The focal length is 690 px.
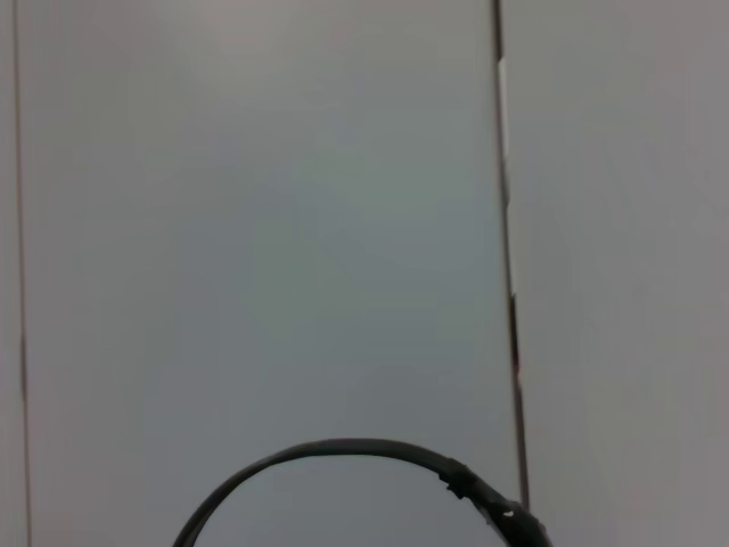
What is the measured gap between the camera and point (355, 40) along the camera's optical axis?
1.594ft

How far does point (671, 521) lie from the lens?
15.99 inches

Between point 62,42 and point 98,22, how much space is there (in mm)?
37

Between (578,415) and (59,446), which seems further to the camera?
(59,446)

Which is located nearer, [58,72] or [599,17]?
[599,17]

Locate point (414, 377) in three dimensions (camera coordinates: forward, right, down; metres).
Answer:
(0.463, 0.028, 0.069)

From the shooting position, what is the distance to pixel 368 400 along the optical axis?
0.473 m

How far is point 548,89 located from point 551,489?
252 millimetres

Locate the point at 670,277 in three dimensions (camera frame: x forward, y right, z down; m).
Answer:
(0.414, 0.177, 0.001)

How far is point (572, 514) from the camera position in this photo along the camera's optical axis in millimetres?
426

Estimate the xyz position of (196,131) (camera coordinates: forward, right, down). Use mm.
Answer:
(522, -132, -108)

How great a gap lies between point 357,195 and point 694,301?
0.224 m

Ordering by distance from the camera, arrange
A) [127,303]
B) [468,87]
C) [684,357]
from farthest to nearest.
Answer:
1. [127,303]
2. [468,87]
3. [684,357]

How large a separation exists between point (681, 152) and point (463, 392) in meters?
0.199

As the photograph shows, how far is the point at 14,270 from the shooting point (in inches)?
22.34

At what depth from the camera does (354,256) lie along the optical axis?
1.575 ft

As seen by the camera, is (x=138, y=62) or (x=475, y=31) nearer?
(x=475, y=31)

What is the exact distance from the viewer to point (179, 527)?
1.701 feet

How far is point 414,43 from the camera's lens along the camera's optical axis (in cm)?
47.3

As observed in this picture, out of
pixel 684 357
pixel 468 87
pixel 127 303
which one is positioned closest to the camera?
pixel 684 357

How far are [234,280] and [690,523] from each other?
13.21 inches

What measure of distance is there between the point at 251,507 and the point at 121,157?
284 millimetres

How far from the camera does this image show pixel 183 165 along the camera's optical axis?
524 mm
